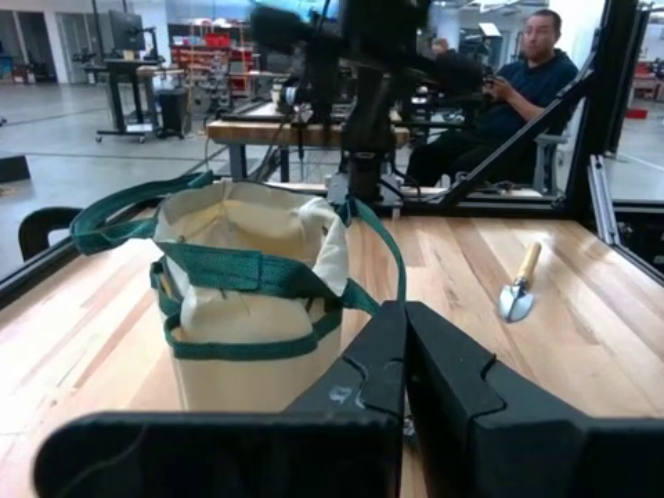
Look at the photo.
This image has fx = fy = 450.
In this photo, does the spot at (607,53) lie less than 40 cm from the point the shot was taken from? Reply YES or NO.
NO
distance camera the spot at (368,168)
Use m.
Somewhere near 0.729 m.
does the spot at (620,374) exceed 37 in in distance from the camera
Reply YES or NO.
NO
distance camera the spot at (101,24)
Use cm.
I'd estimate 406.7 cm.
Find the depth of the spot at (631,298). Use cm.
Around 50.4 cm.
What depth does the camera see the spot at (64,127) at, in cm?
452.0 cm.
